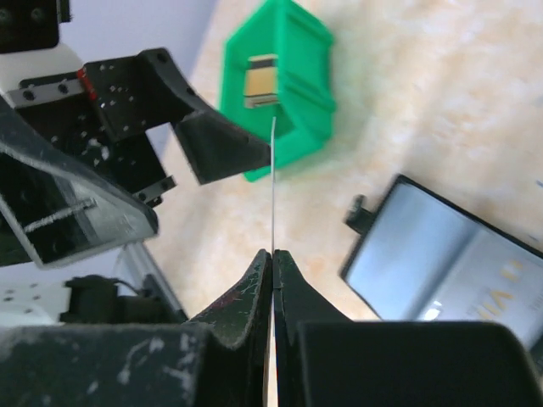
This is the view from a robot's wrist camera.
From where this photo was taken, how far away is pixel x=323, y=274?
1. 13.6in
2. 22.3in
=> 1.
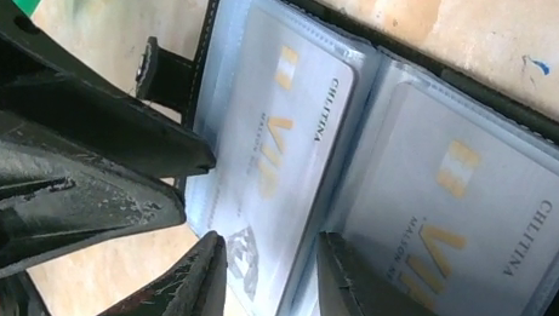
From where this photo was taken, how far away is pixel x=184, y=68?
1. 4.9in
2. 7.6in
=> 2.
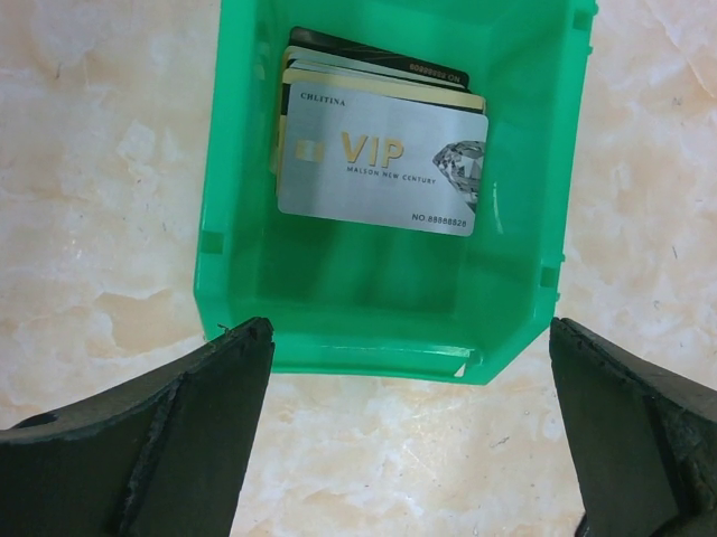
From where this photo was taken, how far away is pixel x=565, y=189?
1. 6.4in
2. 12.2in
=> 1.
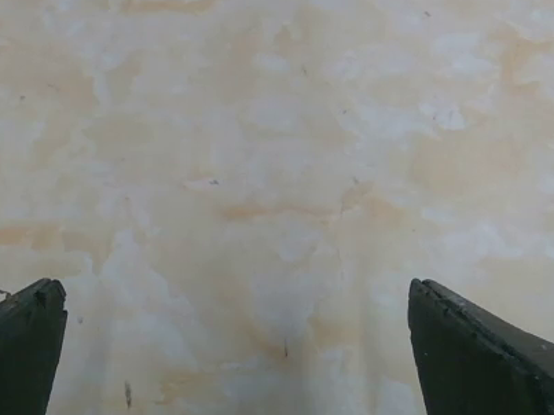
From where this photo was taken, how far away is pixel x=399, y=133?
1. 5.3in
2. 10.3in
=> 2.
